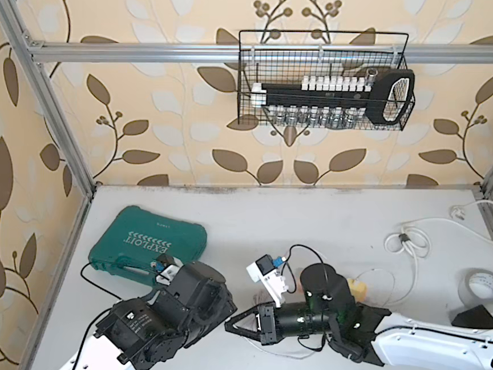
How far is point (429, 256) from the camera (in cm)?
107.3
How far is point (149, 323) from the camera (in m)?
0.502
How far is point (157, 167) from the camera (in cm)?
120.8
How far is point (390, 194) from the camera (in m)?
1.218
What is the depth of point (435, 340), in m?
0.545
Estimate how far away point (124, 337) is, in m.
0.493
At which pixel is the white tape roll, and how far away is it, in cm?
(476, 286), 100.8 cm
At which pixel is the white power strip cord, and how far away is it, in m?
(486, 217), 1.181 m
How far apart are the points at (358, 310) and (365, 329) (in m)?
0.064
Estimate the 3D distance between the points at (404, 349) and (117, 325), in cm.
37.4
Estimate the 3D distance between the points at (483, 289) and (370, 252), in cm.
27.4
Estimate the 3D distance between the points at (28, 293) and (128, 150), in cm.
45.0
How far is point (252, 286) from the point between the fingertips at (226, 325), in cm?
8.9
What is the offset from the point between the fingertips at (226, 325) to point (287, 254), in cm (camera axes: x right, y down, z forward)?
10.7, -12.8, -3.7
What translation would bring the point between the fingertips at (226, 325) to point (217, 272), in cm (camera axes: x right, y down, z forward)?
0.1, -11.0, -15.1
